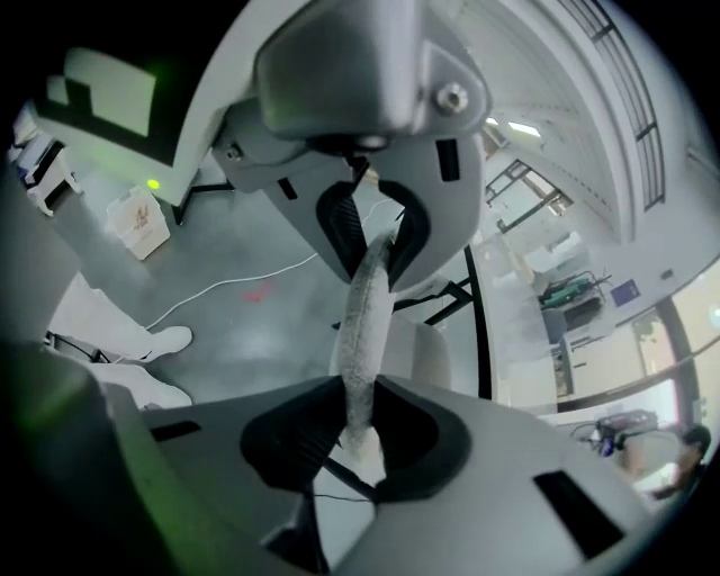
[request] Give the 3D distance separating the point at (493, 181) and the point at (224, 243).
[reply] I get 283.8 in.
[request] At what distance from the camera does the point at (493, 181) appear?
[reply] 170.5 in, roughly.
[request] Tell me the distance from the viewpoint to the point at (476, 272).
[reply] Its depth is about 12.8 in.
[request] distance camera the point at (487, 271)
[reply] Looks like 13.5 in.
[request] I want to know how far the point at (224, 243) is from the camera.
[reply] 30.3 in or so.
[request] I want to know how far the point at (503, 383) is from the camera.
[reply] 8.1 in from the camera.
